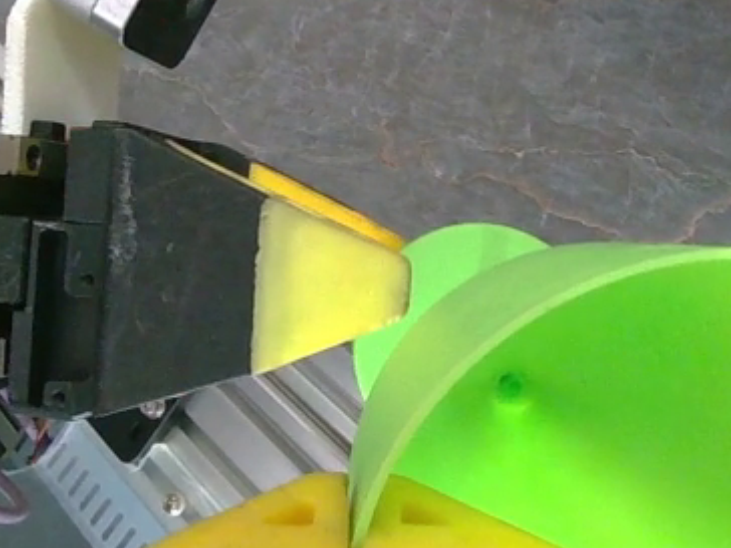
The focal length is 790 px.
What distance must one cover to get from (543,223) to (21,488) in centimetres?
32.0

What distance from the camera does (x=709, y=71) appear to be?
333 mm

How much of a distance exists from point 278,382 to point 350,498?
1.034ft

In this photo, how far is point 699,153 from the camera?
12.97 inches

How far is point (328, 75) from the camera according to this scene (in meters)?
0.413

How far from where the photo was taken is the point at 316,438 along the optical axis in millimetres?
383

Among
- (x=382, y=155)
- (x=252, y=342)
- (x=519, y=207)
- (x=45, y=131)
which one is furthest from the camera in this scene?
(x=382, y=155)

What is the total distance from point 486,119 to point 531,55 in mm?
37

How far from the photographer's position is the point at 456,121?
378 mm

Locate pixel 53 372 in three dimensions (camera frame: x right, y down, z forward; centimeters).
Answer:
(-6.8, 2.1, 17.2)

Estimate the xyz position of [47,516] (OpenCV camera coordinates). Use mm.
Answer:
(-173, 131, 433)

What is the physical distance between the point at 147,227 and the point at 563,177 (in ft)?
0.783

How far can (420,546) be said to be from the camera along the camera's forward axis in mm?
75

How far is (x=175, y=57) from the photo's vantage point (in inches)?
8.54

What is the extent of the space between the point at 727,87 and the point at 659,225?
0.066 metres

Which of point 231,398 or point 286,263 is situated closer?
point 286,263

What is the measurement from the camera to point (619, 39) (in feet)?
1.154

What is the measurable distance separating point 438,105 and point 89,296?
252 millimetres

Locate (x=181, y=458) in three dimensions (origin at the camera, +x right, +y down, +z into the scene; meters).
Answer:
(-0.094, 0.094, 0.406)

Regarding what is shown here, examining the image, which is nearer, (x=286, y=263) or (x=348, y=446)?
(x=286, y=263)

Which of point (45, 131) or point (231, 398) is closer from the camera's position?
point (45, 131)

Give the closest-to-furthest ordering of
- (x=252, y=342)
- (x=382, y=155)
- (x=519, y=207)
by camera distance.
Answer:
(x=252, y=342) → (x=519, y=207) → (x=382, y=155)

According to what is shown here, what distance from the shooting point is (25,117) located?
0.187m
